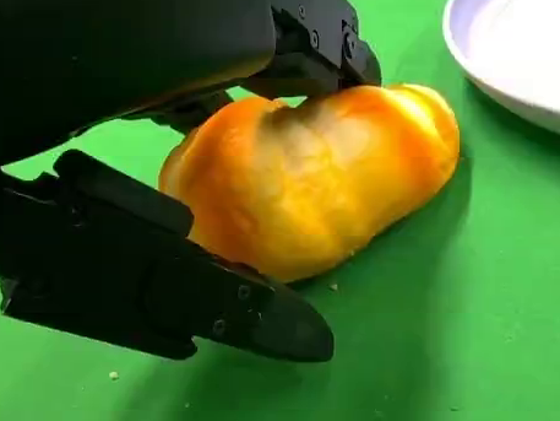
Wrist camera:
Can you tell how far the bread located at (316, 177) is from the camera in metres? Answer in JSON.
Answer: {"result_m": 0.136}
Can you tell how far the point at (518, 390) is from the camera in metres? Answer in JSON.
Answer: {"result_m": 0.107}
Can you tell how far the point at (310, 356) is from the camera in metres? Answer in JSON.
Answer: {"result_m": 0.117}
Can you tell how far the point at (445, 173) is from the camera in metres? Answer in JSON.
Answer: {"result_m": 0.149}
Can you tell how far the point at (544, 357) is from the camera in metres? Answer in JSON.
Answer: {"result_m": 0.109}
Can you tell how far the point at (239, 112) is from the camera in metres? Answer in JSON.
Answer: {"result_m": 0.143}
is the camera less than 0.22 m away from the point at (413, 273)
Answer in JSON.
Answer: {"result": true}
